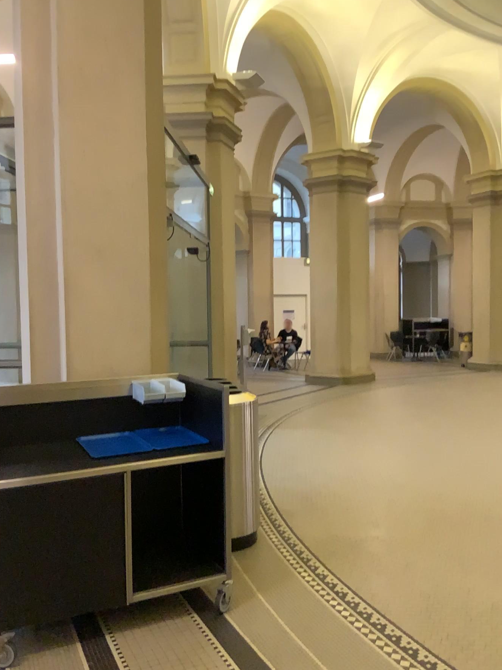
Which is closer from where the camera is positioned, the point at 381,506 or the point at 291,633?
the point at 291,633

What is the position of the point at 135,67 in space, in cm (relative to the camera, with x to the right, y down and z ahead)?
(-72, -167, 377)

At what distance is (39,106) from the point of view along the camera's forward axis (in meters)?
3.72

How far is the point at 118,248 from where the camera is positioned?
12.4 ft

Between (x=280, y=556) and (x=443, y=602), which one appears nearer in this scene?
(x=443, y=602)

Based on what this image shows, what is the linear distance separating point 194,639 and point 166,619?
0.24 m

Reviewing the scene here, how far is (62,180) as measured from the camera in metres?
3.69

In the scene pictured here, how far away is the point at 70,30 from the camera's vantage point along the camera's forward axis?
3.59 metres

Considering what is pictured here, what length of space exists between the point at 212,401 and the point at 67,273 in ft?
4.01

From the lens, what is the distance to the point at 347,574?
11.7ft

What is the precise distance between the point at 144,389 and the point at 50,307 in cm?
81

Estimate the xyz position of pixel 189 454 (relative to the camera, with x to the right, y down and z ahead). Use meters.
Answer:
(-0.32, 0.62, 3.14)

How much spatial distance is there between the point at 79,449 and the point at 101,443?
122 mm

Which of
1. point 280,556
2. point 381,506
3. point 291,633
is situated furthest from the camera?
point 381,506

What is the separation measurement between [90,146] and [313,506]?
3.06 m

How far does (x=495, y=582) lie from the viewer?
3.46 meters

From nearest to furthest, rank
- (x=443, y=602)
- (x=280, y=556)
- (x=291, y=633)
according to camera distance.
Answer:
(x=291, y=633) → (x=443, y=602) → (x=280, y=556)

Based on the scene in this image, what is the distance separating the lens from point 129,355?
3.86 m

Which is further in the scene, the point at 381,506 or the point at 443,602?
the point at 381,506

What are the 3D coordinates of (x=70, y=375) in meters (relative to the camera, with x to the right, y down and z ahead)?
(-1.10, 0.25, 3.70)

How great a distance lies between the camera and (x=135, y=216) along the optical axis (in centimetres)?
382

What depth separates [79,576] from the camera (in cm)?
291

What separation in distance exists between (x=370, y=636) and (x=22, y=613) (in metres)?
1.64
